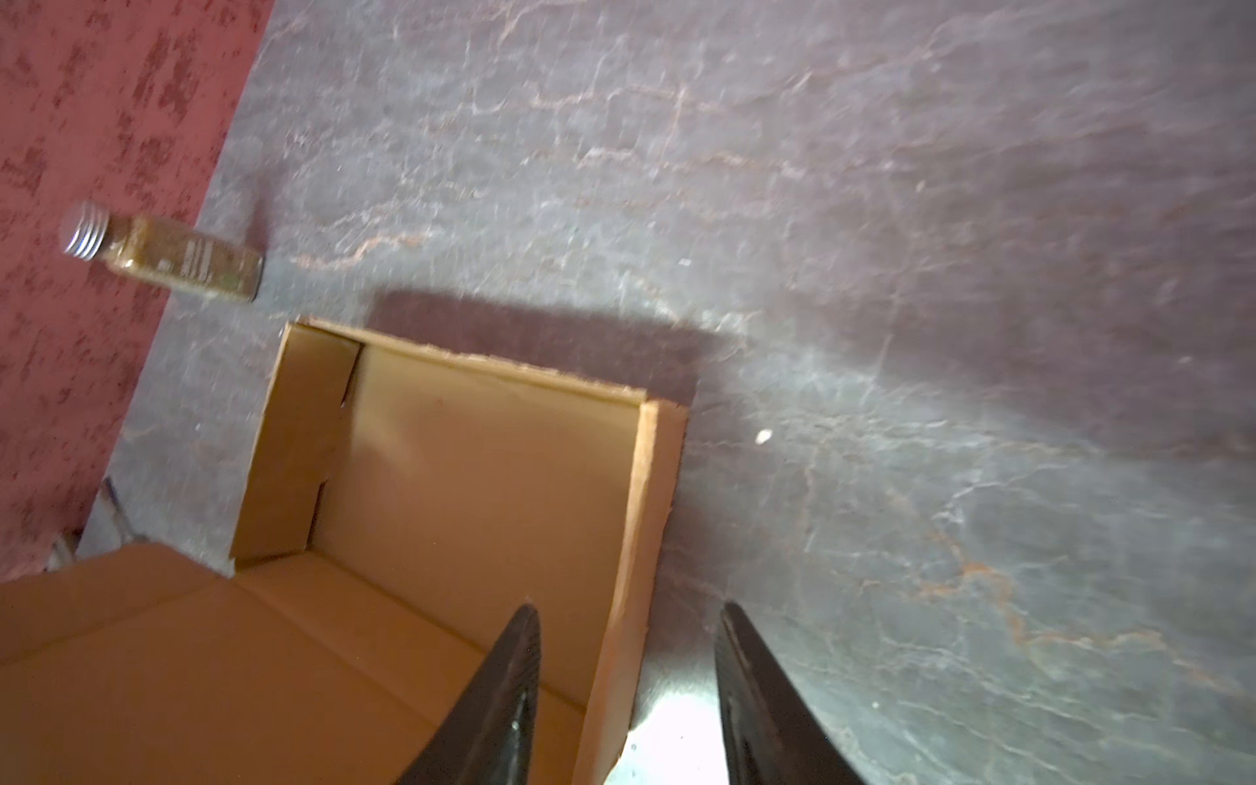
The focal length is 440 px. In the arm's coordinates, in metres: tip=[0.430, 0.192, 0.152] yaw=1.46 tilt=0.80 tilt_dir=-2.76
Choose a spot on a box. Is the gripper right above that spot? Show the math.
Box: at (460, 486)
Where the gripper would land: (736, 550)
Offset right in the image: about -0.177 m
Offset up in the image: about 0.029 m
Image right, in the arm's axes = (cos(yaw), sin(yaw)) = (cos(1.46), sin(1.46)) = (0.111, 0.994)
Image up, in the arm's axes = (-sin(yaw), cos(yaw)) = (-0.994, 0.111)
Move = offset right * image right + offset up * image up = -0.177 * (0.111, 0.994) + 0.029 * (-0.994, 0.111) = (-0.048, -0.173) m
Target = tip + move = (0.430, 0.192) + (-0.048, -0.173) = (0.382, 0.019) m
Length of the move = sqrt((-0.048)^2 + (-0.173)^2) = 0.180 m
Lined up (within 0.02 m)? 0.180 >= 0.02, so no
